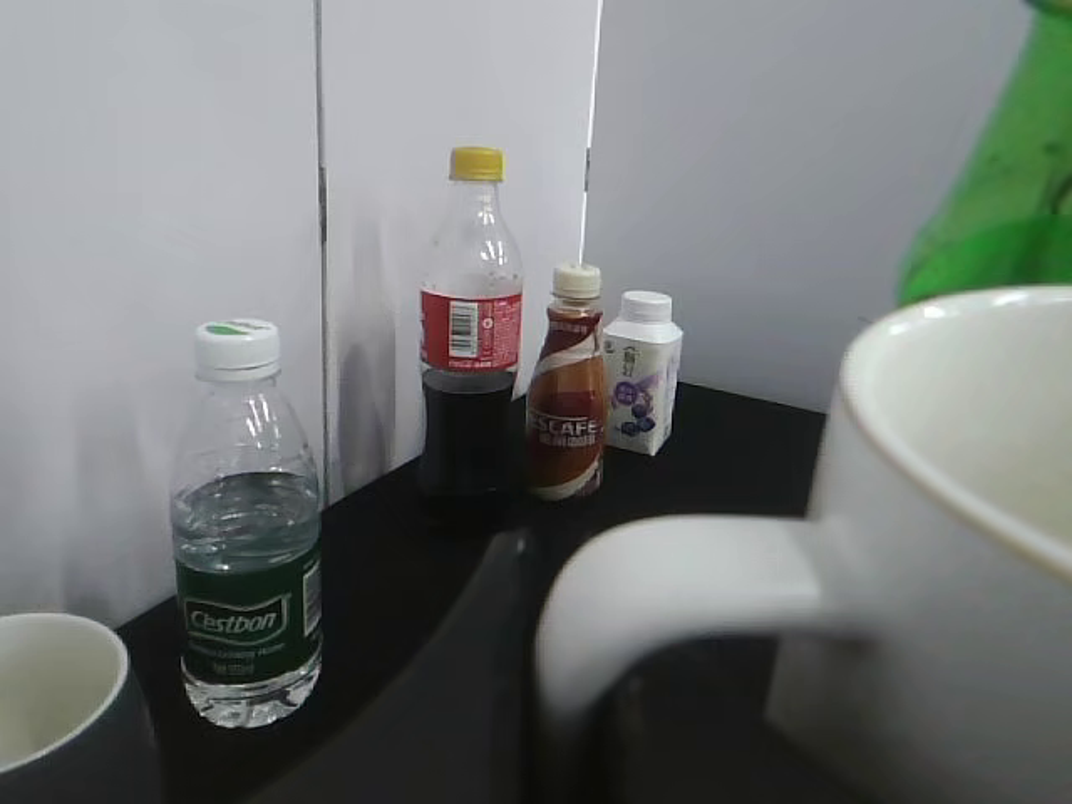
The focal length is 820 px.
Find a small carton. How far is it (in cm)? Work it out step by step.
Pixel: (640, 374)
Edge pixels: (643, 292), (643, 454)
Size in the image = 454 - 292 = 162 px
True size ≈ 13.3 cm
Distance = focal length * true size / size in the image = 820 * 13.3 / 162 = 67.3 cm
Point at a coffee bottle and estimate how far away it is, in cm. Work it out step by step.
Pixel: (568, 394)
Edge pixels: (560, 499), (577, 265)
Size in the image = sqrt((577 - 560)^2 + (499 - 265)^2) = 235 px
True size ≈ 16.2 cm
Distance = focal length * true size / size in the image = 820 * 16.2 / 235 = 56.5 cm
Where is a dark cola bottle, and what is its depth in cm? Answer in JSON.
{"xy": [471, 335], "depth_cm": 48.6}
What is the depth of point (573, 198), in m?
0.84
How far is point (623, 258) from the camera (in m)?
0.89
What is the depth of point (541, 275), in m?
0.80
